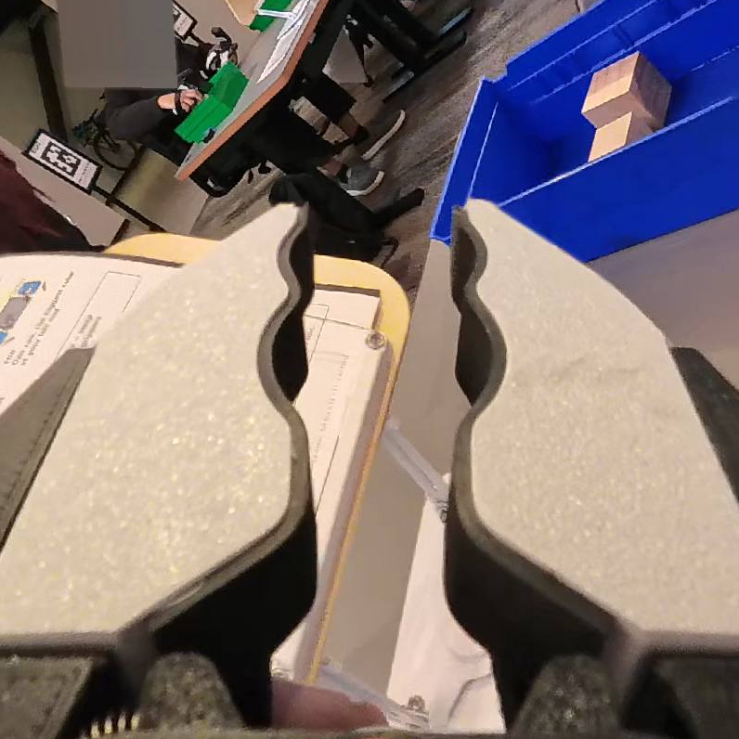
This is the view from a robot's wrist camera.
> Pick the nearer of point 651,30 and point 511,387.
point 511,387
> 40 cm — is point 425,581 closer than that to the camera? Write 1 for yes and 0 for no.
0
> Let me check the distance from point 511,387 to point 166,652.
4.5 cm
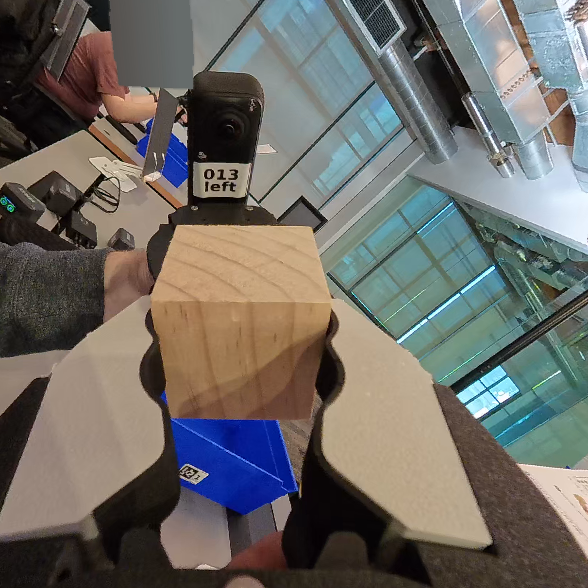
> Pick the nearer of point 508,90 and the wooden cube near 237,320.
the wooden cube near 237,320
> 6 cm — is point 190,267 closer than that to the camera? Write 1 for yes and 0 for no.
0
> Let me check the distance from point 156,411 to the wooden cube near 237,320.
3.9 cm
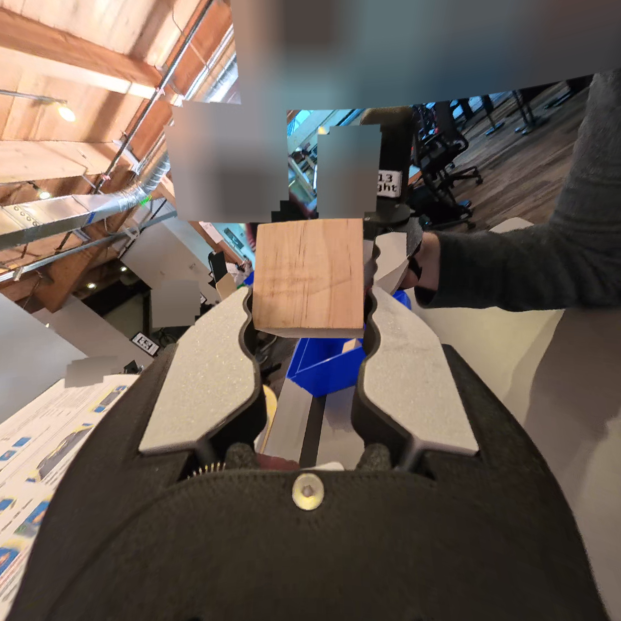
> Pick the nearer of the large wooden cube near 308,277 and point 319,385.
the large wooden cube near 308,277
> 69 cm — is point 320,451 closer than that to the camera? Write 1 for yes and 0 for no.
1
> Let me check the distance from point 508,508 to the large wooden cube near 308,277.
9.3 cm
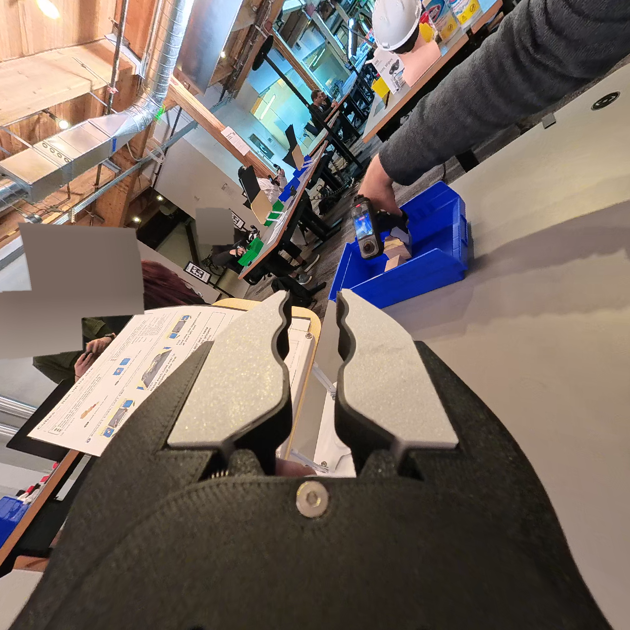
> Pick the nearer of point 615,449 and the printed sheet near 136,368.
point 615,449
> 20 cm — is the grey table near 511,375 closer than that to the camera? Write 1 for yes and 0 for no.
0
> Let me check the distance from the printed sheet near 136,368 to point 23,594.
379.0 cm
